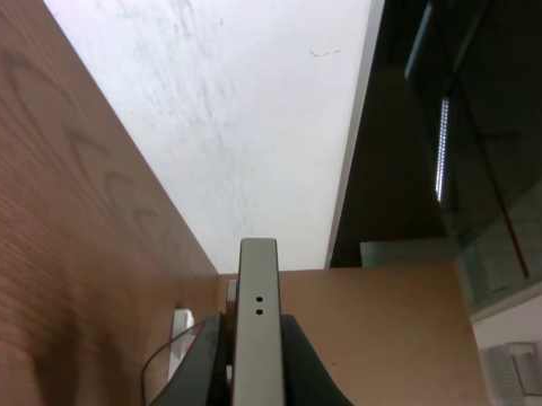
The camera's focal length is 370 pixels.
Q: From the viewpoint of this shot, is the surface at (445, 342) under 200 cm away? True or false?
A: true
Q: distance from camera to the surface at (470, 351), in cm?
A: 102.1 cm, roughly.
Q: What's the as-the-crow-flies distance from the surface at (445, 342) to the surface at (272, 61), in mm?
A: 943 mm or so.
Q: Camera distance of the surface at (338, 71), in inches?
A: Depth: 19.7 in.
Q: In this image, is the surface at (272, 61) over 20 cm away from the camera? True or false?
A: true
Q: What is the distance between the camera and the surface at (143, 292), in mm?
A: The surface at (143, 292) sits about 633 mm away.
